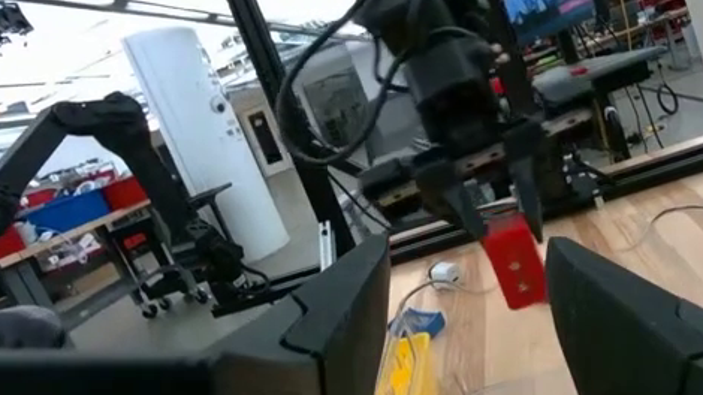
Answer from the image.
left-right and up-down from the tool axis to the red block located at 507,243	0.039 metres to the right / 0.083 metres down
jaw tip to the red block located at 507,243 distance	0.182 metres
